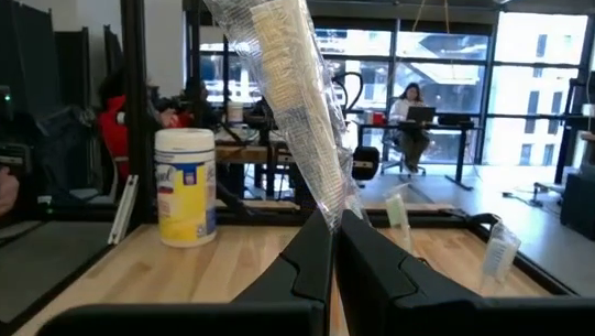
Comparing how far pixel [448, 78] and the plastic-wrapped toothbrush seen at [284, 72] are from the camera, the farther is pixel [448, 78].
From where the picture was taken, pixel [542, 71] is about 4.50m away.
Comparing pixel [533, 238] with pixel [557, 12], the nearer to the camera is pixel [533, 238].
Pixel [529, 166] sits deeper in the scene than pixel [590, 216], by 2.00m.
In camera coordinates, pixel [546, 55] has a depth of 4.47m.
